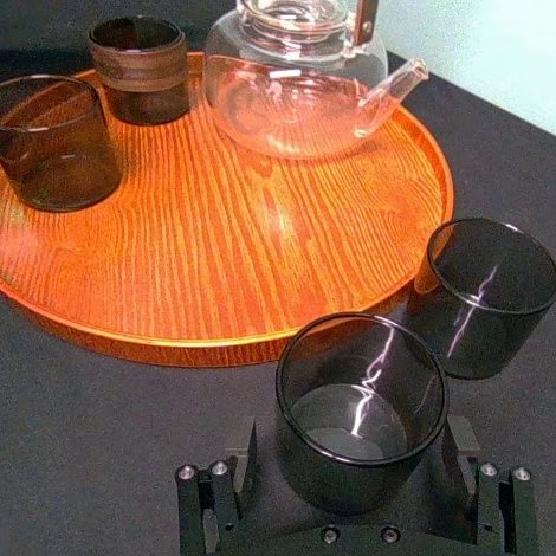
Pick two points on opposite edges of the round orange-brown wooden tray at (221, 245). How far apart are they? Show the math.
True size ≈ 31.2 cm
Edges: (5, 295), (426, 130)
Apparent size = √((426 − 5)² + (295 − 130)²) = 452 px
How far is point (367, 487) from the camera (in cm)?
17.3
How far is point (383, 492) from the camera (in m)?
0.182
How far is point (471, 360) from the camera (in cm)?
23.3
